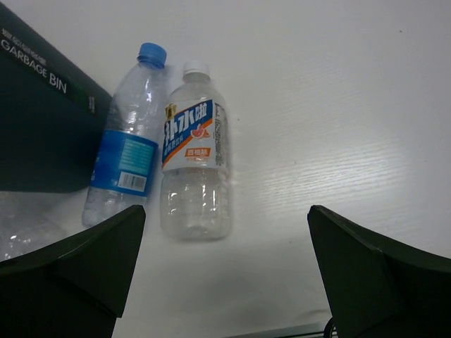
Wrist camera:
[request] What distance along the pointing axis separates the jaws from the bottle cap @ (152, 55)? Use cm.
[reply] I'd say 23.5 cm.
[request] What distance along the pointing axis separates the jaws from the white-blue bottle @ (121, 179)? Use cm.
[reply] I'd say 10.3 cm.
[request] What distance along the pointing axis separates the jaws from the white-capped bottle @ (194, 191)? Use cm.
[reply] I'd say 8.3 cm.
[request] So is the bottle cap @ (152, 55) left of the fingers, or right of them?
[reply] Easy: left.
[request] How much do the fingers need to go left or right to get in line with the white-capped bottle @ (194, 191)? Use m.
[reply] 0.031 m to the left, approximately.
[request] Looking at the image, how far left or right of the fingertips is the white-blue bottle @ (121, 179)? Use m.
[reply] 0.110 m to the left or so.
